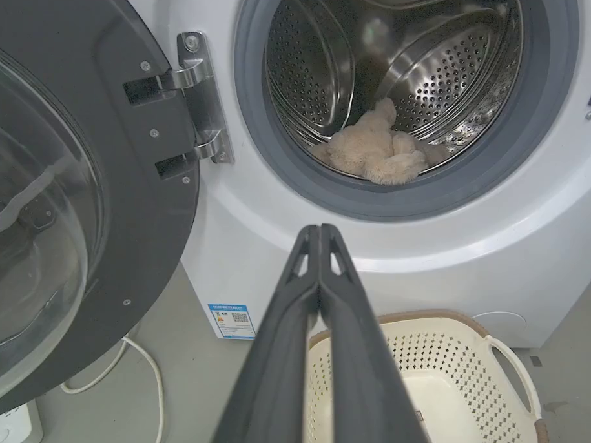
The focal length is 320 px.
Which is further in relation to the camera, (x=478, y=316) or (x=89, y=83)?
(x=478, y=316)

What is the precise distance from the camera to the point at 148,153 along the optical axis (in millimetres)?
306

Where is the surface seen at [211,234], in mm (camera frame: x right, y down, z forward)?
(-117, 19, 452)

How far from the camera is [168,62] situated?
0.974 feet

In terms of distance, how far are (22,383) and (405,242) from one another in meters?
0.464

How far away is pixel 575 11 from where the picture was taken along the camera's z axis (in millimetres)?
237

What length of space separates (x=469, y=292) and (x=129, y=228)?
456 millimetres

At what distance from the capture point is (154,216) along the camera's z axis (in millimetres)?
338

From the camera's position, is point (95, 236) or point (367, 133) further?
point (367, 133)

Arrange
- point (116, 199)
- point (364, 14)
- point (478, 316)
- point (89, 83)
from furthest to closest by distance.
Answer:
point (364, 14) → point (478, 316) → point (116, 199) → point (89, 83)

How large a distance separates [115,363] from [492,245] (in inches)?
28.57

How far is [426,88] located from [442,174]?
0.318 metres

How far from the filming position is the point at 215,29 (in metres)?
0.305

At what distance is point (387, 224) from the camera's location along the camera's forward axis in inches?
16.57

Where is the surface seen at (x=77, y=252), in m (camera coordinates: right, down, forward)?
(-0.158, 0.022, 0.241)

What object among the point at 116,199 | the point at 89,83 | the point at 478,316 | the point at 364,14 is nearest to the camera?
the point at 89,83

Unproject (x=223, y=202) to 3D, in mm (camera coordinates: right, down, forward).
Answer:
(-93, -24, 416)

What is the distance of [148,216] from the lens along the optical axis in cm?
33.4

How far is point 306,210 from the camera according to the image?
0.428 m

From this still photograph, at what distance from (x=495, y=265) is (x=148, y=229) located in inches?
17.24

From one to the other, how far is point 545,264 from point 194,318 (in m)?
0.671

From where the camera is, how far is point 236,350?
64.1 centimetres

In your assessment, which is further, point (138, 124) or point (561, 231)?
point (561, 231)
